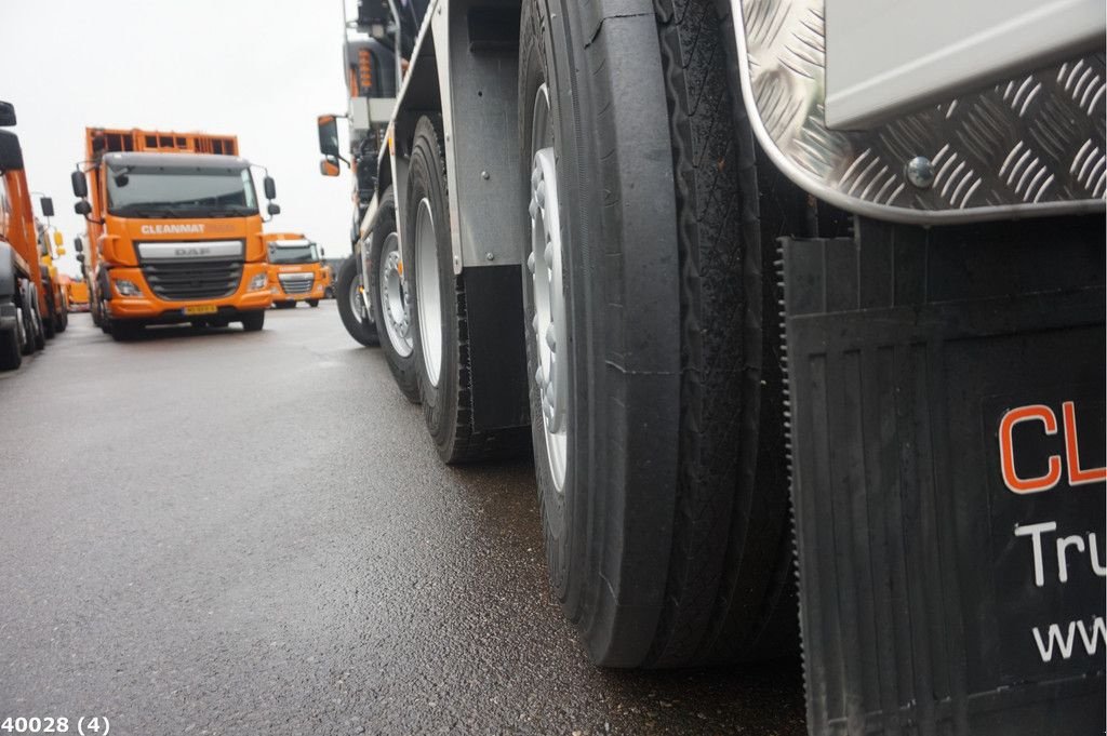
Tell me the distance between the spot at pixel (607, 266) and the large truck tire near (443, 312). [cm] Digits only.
97.3
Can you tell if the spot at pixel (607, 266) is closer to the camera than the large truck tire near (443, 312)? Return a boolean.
True
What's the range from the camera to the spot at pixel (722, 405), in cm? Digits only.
209.7
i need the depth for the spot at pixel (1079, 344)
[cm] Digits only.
196.1
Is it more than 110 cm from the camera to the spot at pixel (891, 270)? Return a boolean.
True
